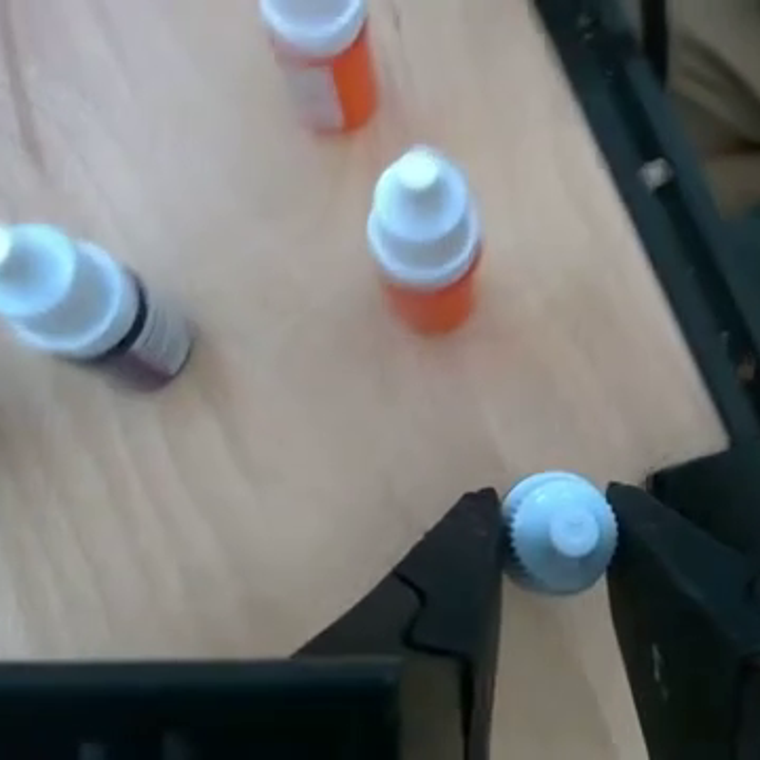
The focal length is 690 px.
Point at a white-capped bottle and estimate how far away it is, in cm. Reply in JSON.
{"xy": [81, 309], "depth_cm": 10.0}
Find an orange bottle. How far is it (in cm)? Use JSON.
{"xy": [319, 30], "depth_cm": 11.8}
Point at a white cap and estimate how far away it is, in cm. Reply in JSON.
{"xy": [423, 214], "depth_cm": 9.8}
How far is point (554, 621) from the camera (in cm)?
12.9
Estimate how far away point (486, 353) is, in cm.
13.8
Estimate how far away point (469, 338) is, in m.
0.139
